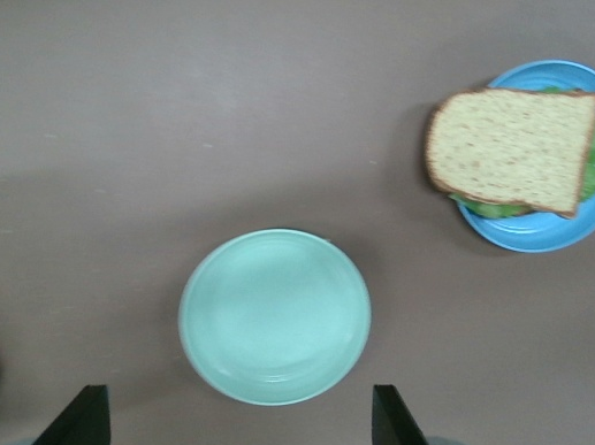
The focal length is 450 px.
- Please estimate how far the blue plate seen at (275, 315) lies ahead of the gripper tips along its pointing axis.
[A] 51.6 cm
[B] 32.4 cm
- B
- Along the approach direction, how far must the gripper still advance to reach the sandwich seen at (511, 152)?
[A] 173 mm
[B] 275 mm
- B
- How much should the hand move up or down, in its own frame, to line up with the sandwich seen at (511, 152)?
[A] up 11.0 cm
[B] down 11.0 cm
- A
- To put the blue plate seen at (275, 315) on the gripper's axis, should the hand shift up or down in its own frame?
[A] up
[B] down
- B
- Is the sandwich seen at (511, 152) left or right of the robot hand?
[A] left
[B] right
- B
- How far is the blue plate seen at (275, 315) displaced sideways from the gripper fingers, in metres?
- right 0.015 m
